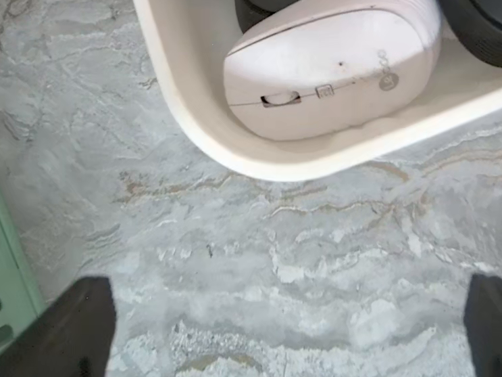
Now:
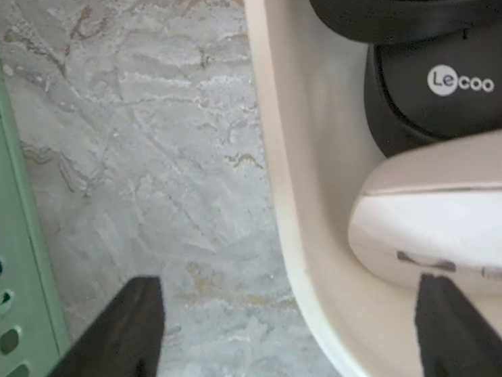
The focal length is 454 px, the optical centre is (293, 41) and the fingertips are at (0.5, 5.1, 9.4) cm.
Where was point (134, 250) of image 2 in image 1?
[74, 173]
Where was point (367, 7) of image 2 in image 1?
out of view
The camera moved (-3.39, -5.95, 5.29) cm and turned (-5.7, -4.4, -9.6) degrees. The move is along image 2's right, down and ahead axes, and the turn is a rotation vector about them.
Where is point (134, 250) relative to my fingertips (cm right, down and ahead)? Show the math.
Match in image 1: (74, 173)
Lens distortion: small
With the camera's turn undone = (74, 173) rotated by (5.7, 4.4, 9.6) degrees = (105, 89)
Disparity in y = 89 − 250 = -161 px
Pixels from centre = 89 − 41 = 48 px
Depth = (focal length × move down − pixels from centre × move ahead) / disparity = (454 × (-5.95) − 48 × 5.29) / (-161) = (-2701.3 − 253.92) / (-161) = -2955.22 / (-161) = 18.4 cm
Right of the camera ≈ -6.4 cm
Down from the camera ≈ 7.9 cm
From the fingertips = (right, down, depth) − fingertips = (-6.4, 7.9, 18.4) − (0.5, 5.1, 9.4) = (-6.9, 2.8, 9.0) cm
Would the fingertips close on that exact spot? no
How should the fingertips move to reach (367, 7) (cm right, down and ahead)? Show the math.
Match in image 1: out of view, so can't triangulate
Estimated depth ≈ 13.6 cm
Right of the camera = (x − centre x) × depth / focal length = (367 − 293) × 13.6 / 454 = 2.2 cm
Down from the camera = (y − centre y) × depth / focal length = (7 − 41) × 13.6 / 454 = -1.0 cm
From the fingertips = (right, down, depth) − fingertips = (2.2, -1.0, 13.6) − (0.5, 5.1, 9.4) = (1.7, -6.1, 4.2) cm
Would the fingertips close on that exact spot? no
